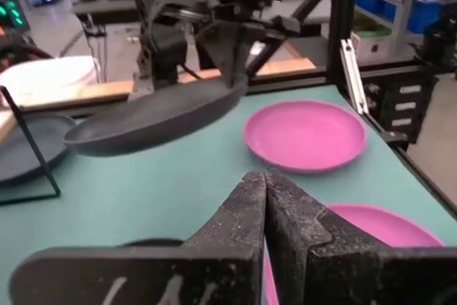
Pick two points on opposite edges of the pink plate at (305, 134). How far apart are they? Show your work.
True span: about 18.8 cm
Edges: (245, 136), (366, 136)
Span in pixels = 366 - 245 = 121 px
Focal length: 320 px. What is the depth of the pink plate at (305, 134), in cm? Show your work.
Depth = focal length * true span / span in pixels = 320 * 18.8 / 121 = 49.7 cm
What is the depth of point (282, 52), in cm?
85.1
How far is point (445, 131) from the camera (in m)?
1.733
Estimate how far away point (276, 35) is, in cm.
40.7
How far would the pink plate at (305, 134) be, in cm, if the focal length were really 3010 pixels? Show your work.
Depth = focal length * true span / span in pixels = 3010 * 18.8 / 121 = 467.7 cm
